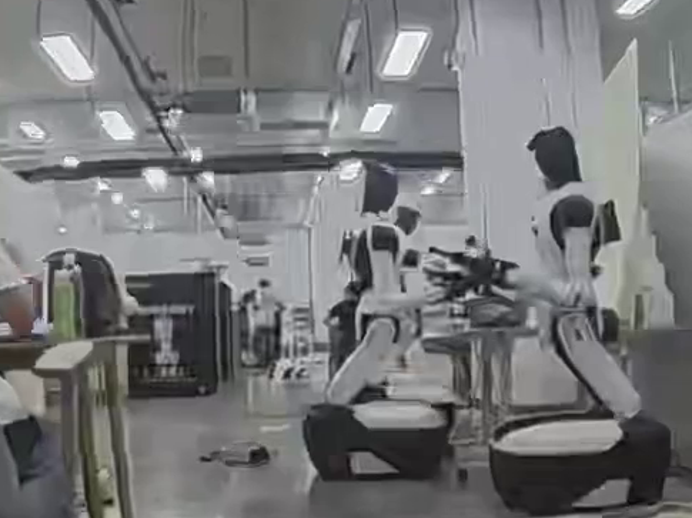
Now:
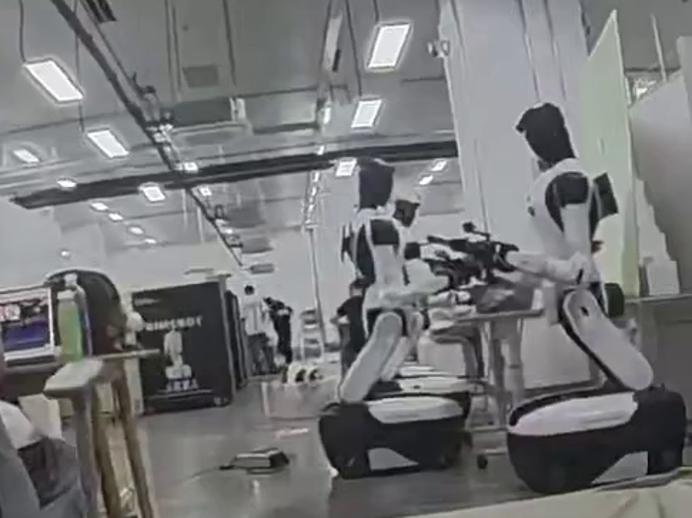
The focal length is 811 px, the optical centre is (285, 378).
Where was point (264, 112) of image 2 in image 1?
[274, 108]
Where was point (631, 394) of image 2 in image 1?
[617, 421]
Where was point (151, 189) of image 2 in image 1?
[155, 174]
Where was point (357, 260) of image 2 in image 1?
[355, 263]
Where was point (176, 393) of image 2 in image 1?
[162, 380]
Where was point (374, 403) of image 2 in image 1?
[360, 406]
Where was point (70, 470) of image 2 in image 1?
[53, 449]
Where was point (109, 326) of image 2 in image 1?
[103, 308]
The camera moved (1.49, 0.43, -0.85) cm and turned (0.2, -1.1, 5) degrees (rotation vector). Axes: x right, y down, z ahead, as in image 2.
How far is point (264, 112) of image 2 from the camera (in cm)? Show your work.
In image 1: (274, 108)
Lens distortion: too large to triangulate
Depth by eye ≈ 815.6 cm
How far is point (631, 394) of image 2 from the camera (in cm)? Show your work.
In image 1: (617, 421)
Lens distortion: too large to triangulate
Depth by eye ≈ 295.9 cm
